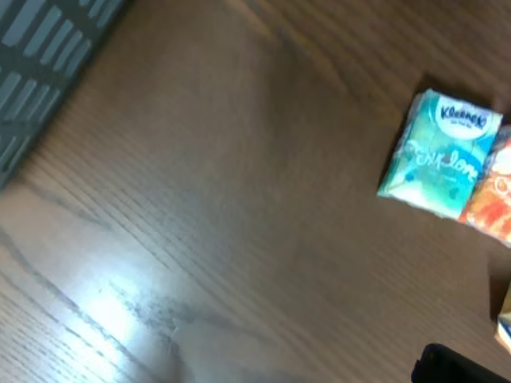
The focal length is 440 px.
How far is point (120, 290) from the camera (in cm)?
33.4
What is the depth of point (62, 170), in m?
0.325
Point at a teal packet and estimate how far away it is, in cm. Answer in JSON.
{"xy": [452, 127], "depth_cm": 28.1}
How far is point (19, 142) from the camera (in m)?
0.291
